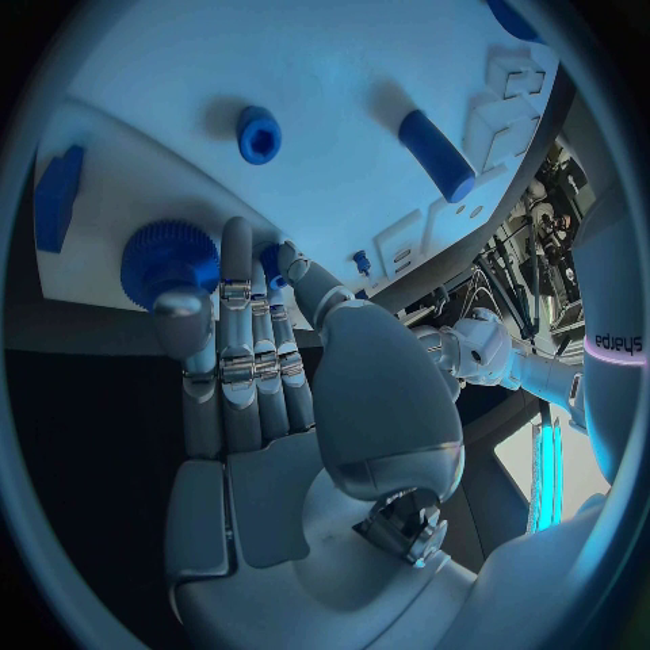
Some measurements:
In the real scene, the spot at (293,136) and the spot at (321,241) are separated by 7.8 cm, point to point.
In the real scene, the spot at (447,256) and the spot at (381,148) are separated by 34.3 cm, point to point.
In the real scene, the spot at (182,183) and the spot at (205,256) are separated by 3.5 cm, point to point.
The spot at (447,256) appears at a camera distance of 31.9 cm.
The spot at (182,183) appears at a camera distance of 5.7 cm.
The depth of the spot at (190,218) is 7.3 cm.
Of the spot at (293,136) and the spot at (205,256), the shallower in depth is the spot at (293,136).
